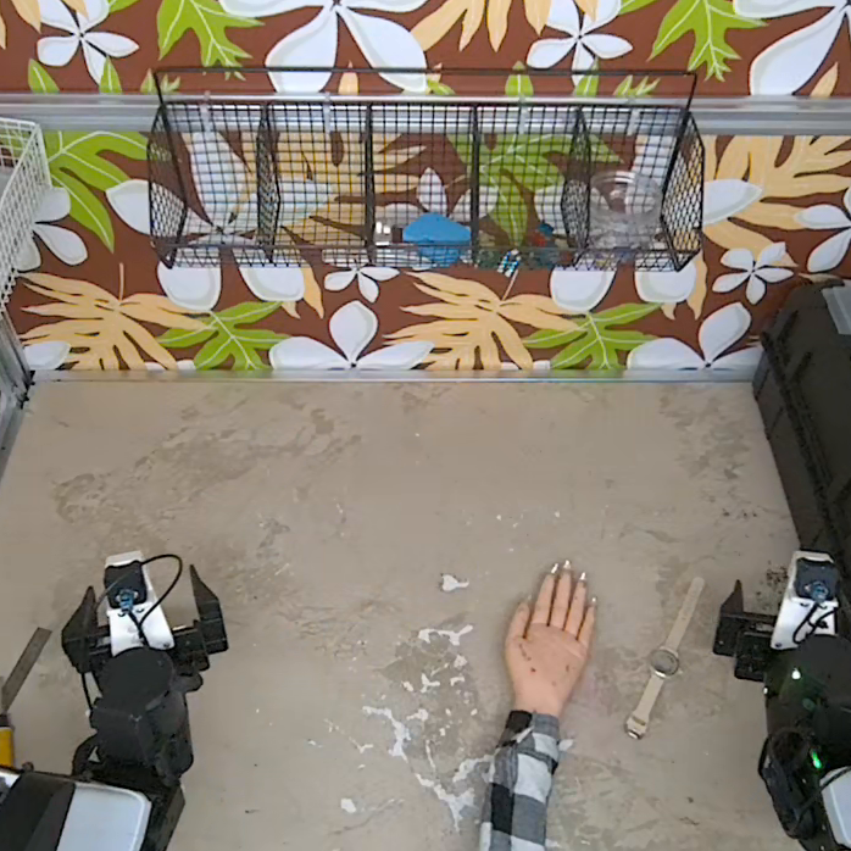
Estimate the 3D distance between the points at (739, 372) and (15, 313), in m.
0.995
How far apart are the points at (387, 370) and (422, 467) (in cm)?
19.2
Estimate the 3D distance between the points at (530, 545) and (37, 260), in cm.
71.1
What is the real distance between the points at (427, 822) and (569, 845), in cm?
13.6
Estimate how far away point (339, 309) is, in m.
1.195
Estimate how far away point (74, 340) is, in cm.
123.4
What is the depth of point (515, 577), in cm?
103.2
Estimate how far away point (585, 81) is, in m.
0.939
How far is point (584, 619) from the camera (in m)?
0.973
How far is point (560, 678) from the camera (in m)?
0.913
